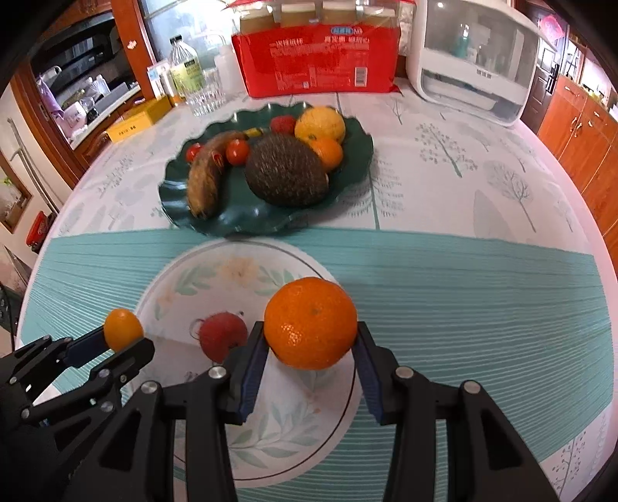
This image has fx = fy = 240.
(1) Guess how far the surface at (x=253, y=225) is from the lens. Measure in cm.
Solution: 18.7
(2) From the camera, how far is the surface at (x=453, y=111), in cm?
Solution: 31.9
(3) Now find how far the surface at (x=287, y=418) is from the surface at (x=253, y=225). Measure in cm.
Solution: 14.8
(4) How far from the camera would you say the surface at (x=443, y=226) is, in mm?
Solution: 194
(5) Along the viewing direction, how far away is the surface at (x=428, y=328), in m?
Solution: 0.153
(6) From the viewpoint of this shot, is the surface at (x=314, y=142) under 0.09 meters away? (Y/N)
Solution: N
